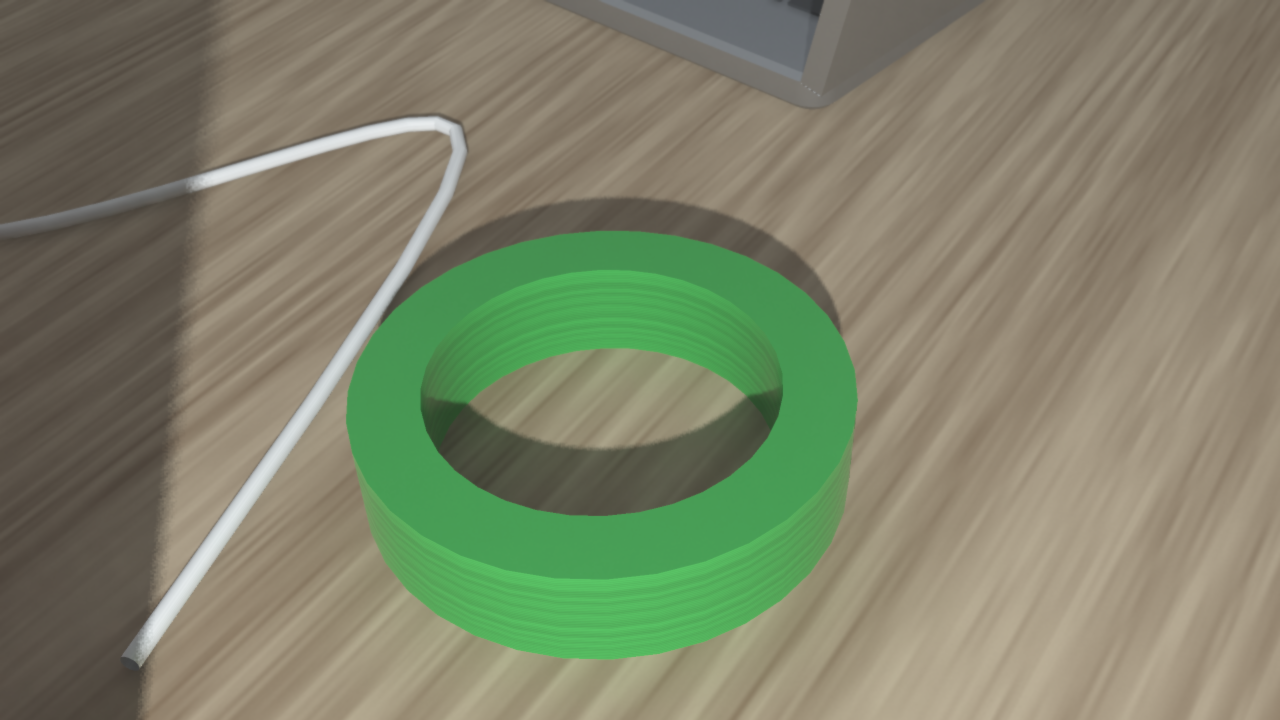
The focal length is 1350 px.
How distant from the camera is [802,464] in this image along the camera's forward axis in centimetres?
26.3

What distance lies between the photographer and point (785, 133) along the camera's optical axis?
398 millimetres

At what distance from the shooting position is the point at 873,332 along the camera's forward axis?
1.081 ft

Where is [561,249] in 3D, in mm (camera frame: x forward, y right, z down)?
(318, -19, -26)

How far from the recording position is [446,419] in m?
0.306

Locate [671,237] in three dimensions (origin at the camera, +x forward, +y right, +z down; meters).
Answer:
(0.320, 0.007, -0.029)

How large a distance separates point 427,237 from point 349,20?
0.136 m

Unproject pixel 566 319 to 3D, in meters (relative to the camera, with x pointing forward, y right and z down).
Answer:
(0.320, -0.017, -0.010)

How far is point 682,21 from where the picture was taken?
1.399 ft

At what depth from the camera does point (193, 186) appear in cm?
38.0

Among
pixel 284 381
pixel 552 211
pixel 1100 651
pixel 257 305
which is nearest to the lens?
pixel 1100 651

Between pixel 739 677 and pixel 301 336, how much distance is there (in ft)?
0.476

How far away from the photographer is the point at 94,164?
39.5cm

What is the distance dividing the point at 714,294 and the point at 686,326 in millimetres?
15

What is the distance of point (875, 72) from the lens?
0.418m

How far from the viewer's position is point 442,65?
0.434 meters

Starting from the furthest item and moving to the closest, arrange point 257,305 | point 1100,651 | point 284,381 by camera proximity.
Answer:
point 257,305, point 284,381, point 1100,651

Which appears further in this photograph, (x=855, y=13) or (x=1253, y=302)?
(x=855, y=13)

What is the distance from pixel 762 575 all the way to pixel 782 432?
0.097 feet

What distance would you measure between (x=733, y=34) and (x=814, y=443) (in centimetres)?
19.2

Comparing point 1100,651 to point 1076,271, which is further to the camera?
point 1076,271

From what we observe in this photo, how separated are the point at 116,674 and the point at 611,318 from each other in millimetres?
133
